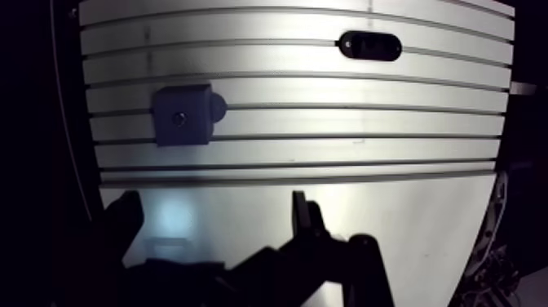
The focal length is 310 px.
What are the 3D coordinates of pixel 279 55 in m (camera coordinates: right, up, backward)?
(0.013, 0.161, -0.453)

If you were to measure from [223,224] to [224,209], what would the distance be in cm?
3.3

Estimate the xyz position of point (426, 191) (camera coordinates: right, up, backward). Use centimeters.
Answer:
(29.9, -5.6, -54.6)

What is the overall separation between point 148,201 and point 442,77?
56.5 centimetres

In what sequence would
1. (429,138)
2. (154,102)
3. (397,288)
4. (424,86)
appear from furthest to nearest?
1. (397,288)
2. (429,138)
3. (424,86)
4. (154,102)

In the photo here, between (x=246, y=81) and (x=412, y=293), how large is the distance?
0.609 metres

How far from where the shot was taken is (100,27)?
414 mm

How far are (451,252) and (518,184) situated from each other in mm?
1754

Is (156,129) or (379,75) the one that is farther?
(379,75)

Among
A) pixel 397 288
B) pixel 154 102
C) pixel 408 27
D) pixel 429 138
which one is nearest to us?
pixel 154 102

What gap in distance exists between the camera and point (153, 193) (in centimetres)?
51.9

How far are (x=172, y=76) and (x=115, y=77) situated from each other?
0.323 ft

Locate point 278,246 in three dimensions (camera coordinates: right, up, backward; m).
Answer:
(0.014, -0.157, -0.572)

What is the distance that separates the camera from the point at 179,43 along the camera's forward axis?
17.34 inches

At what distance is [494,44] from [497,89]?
9.1 cm

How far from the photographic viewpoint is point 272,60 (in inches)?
17.94

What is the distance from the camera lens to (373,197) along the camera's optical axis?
54.3 centimetres

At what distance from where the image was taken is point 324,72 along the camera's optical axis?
47.3 centimetres

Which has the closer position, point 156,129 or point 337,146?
point 156,129

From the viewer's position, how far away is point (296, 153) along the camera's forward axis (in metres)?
0.514

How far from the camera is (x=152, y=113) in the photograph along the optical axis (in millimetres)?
477

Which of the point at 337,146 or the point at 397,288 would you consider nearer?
the point at 337,146

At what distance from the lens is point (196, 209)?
0.534m
